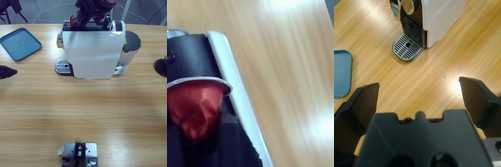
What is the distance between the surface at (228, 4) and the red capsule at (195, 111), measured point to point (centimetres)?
32.5 cm
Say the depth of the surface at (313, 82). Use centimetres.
45.3 cm
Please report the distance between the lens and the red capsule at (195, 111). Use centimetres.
10.5 cm
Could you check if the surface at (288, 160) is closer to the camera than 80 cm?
Yes
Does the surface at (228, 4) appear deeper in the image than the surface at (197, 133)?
Yes
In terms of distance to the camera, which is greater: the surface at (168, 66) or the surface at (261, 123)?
The surface at (261, 123)
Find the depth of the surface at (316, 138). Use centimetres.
43.2 cm
